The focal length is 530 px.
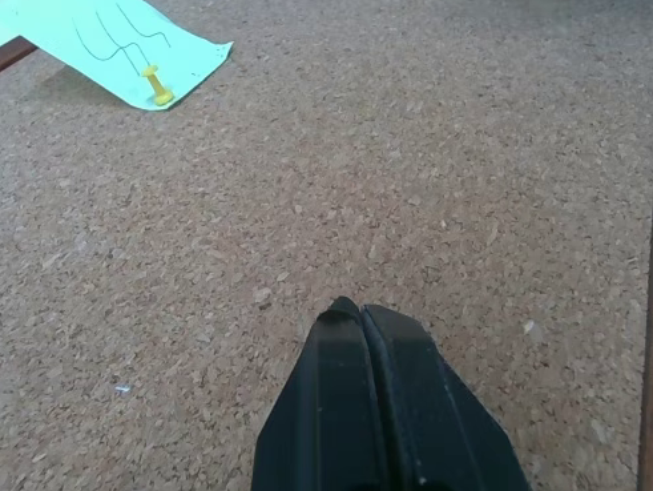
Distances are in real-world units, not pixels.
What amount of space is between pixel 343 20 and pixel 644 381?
186 mm

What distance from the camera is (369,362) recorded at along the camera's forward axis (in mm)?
80

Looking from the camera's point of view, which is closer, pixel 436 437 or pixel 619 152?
pixel 436 437

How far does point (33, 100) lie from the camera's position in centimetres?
20.8

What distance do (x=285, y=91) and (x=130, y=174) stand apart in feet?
0.204

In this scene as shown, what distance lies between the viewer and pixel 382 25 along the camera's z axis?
21.9 centimetres

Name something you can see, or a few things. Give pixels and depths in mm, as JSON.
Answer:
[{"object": "yellow pushpin", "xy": [160, 92], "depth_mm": 190}]

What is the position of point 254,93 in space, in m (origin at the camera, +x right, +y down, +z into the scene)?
(-0.026, -0.054, 0.189)

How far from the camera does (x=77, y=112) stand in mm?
196

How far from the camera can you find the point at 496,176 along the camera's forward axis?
0.141 m

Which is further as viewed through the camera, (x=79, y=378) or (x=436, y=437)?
(x=79, y=378)

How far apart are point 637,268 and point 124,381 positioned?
0.369 ft

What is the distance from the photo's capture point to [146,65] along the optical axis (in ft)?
0.670

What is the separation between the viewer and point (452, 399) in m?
0.072

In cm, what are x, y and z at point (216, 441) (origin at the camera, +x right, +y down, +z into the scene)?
(-2.1, 3.7, 9.5)

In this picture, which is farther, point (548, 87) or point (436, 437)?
point (548, 87)

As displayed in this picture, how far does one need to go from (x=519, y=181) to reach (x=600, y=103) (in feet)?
0.152

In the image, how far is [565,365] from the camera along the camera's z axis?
0.099 m
